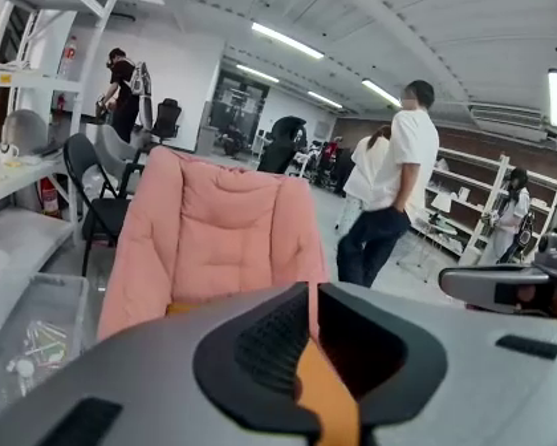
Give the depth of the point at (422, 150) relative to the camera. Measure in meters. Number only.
0.785
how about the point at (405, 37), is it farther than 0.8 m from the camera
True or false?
true
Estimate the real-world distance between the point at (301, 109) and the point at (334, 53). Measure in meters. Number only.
1.901
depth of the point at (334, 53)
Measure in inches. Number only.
112.0
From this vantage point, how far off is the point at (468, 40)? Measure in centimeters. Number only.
104.7
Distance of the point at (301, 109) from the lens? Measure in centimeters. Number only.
468.5
